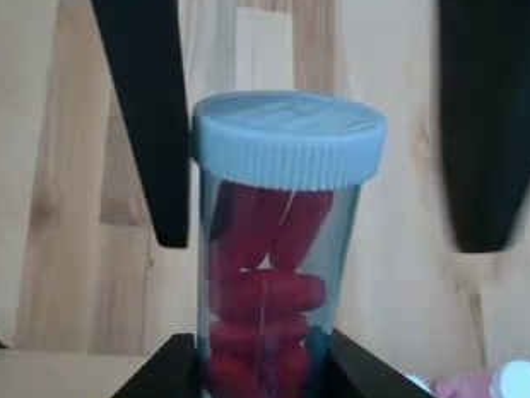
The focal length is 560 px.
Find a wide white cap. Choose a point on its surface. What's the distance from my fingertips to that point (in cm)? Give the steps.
Where the fingertips would meet: at (243, 356), depth ≈ 10.9 cm
Wide white cap: at (294, 140), depth ≈ 6.9 cm
Ahead = object depth - fingertip depth = 6.9 - 10.9 = -4.0 cm
Right of the fingertips ≈ 0.2 cm
Down from the fingertips ≈ -3.3 cm
Distance = √(ahead² + right² + down²) = √((-4.0)² + 0.2² + (-3.3)²) = 5.2 cm
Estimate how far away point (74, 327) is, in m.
0.339
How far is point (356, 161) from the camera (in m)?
0.072
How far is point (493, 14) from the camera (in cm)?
8.5
